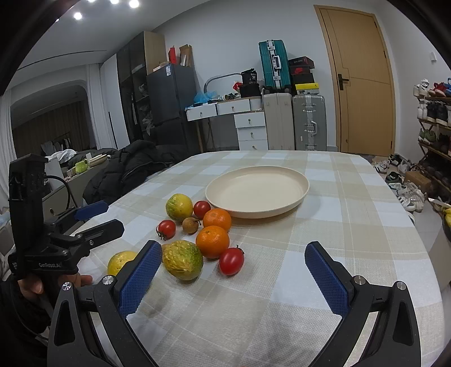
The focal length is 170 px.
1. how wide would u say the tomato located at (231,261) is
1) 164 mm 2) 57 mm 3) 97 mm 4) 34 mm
4
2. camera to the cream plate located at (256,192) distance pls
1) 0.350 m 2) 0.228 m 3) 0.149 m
1
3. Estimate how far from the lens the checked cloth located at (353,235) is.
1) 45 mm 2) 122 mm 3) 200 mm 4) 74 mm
3
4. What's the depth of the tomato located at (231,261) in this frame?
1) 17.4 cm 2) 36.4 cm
1
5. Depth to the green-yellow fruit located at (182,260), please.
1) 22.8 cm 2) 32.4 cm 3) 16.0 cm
3
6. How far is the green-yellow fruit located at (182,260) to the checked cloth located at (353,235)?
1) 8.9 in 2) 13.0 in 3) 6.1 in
1
